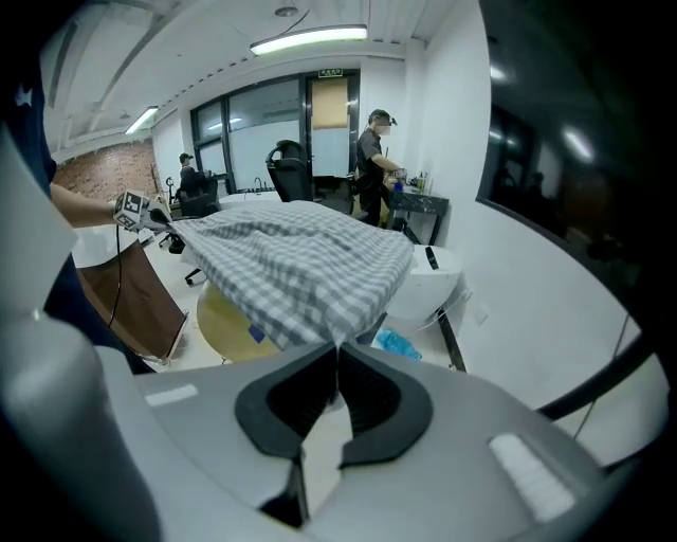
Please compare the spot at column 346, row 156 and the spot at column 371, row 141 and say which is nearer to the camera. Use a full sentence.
Of the spot at column 371, row 141 and the spot at column 346, row 156, the one nearer the lens is the spot at column 371, row 141.
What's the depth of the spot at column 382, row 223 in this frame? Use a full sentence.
Looking through the camera, the spot at column 382, row 223 is about 6.6 feet away.
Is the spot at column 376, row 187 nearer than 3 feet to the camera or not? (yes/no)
No
